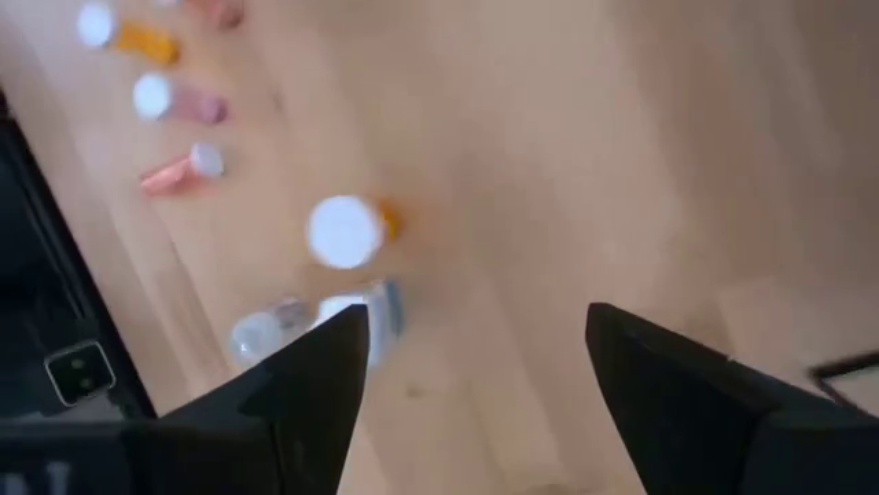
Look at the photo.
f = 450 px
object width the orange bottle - 1.7 inches.
